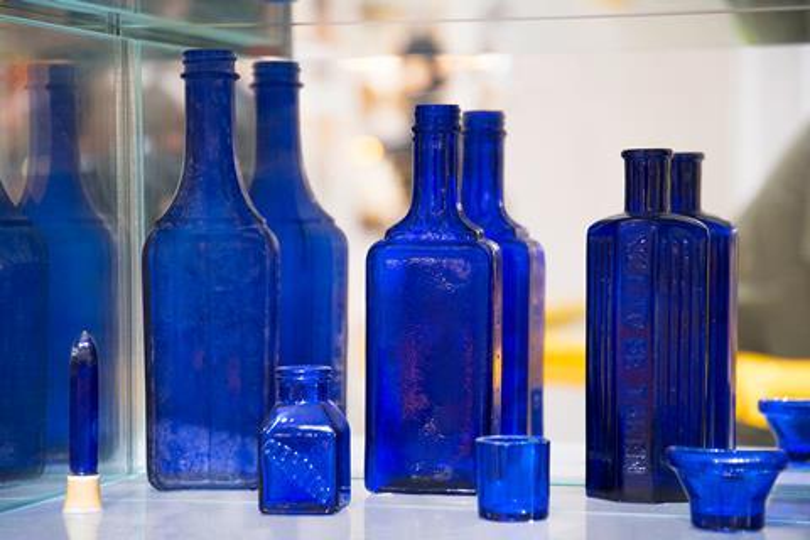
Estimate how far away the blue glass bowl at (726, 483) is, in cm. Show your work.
Edges: (666, 457), (787, 458)
Physical size ≈ 5.5 cm
Size in pixels = √((787 − 666)² + (458 − 457)²) = 121 px
Focal length ≈ 2260 px
Depth = focal length × physical size ÷ size in pixels = 2260 × 5.5 ÷ 121 = 102.7 cm
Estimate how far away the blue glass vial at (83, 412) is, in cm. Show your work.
Edges: (84, 331), (83, 475)
Physical size ≈ 7.0 cm
Size in pixels = √((84 − 83)² + (475 − 331)²) = 144 px
Depth = focal length × physical size ÷ size in pixels = 2260 × 7.0 ÷ 144 = 109.9 cm
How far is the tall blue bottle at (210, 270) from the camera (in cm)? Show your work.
Edges: (210, 49), (210, 488)
Physical size ≈ 22.3 cm
Size in pixels = 488 − 49 = 439 px
Depth = focal length × physical size ÷ size in pixels = 2260 × 22.3 ÷ 439 = 114.8 cm
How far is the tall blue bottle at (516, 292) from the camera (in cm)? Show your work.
Edges: (483, 111), (538, 435)
Physical size ≈ 17.0 cm
Size in pixels = √((538 − 483)² + (435 − 111)²) = 329 px
Depth = focal length × physical size ÷ size in pixels = 2260 × 17.0 ÷ 329 = 116.8 cm
